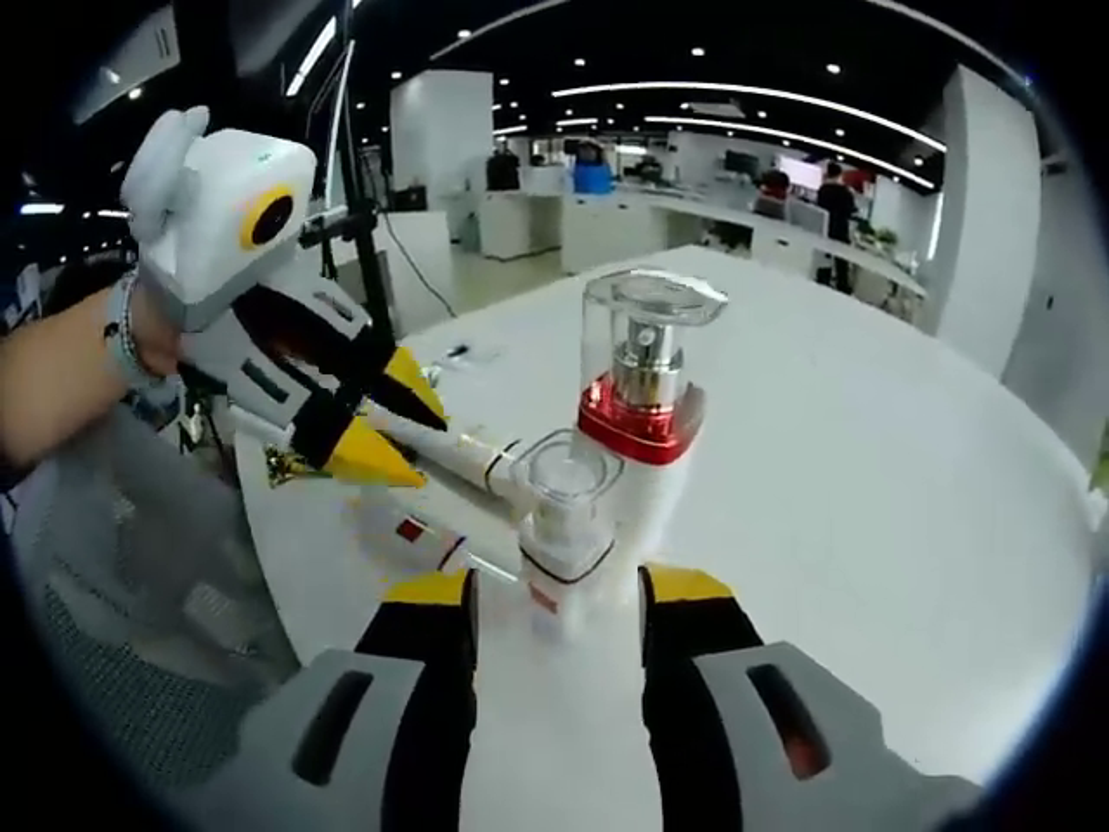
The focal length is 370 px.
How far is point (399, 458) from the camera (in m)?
0.152
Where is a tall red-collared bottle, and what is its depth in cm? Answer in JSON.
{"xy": [642, 408], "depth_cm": 10.8}
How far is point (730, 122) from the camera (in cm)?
339.6
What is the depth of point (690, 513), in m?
0.232
